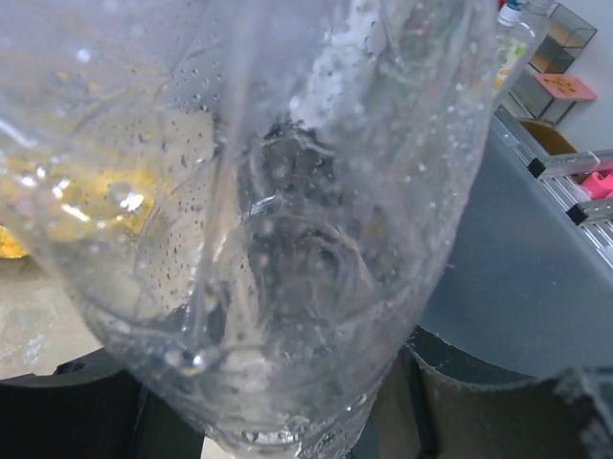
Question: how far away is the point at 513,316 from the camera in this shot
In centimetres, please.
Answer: 48.5

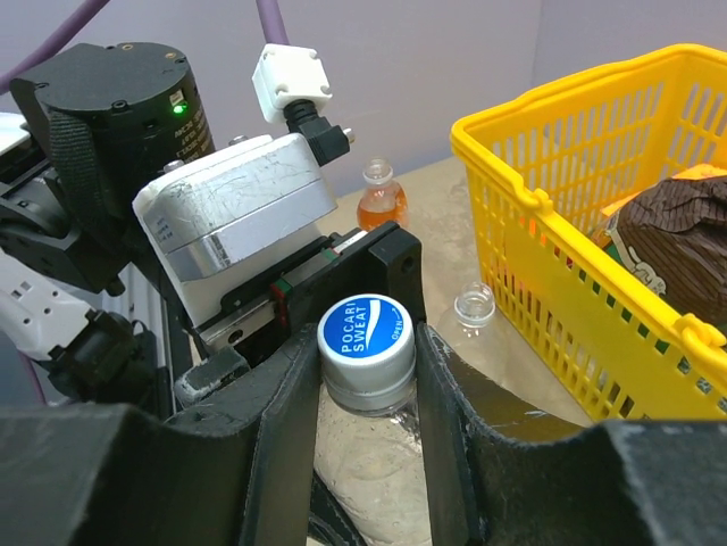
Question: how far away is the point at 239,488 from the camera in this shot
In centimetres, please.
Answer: 5.8

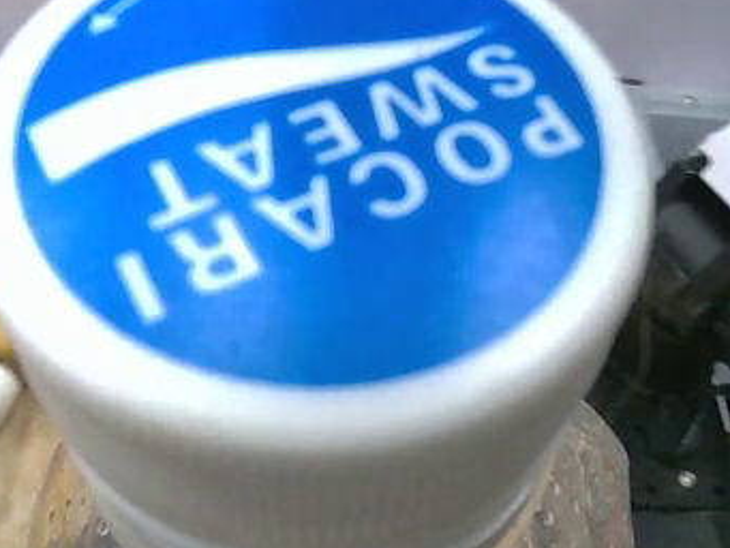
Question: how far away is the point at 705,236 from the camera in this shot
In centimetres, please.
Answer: 40.4

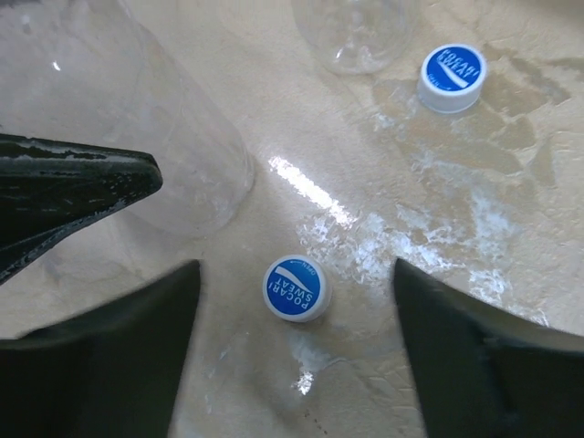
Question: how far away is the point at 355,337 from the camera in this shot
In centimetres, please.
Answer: 16.2

